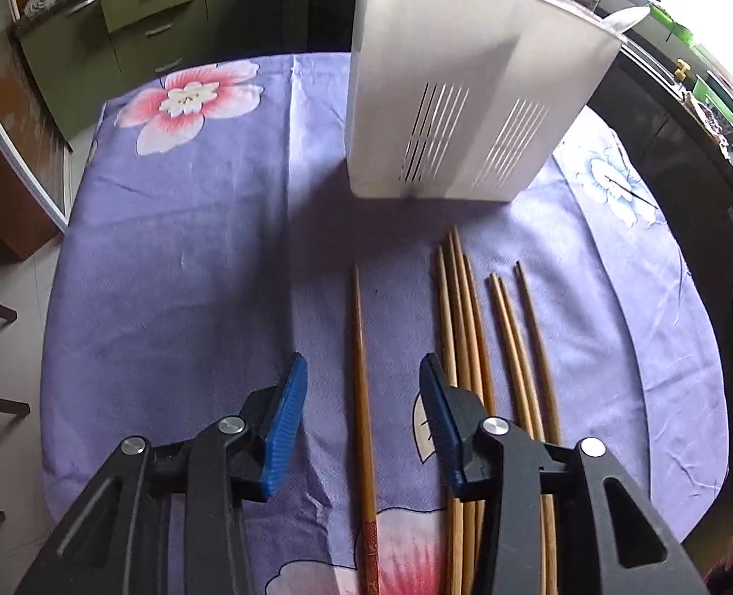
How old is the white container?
The photo can't show how old it is.
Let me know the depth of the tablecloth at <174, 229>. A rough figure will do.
I'd estimate 0.20 metres.
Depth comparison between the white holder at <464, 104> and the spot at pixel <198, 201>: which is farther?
the spot at pixel <198, 201>
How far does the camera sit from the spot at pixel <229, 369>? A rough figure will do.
The camera is 0.17 metres from the spot at pixel <229, 369>.
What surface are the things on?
They are on a table covered with a purple floral tablecloth.
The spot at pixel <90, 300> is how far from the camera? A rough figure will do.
Its depth is about 0.17 metres.
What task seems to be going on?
The gripper seems to be about to pick up a chopstick, perhaps to put it in the white container.
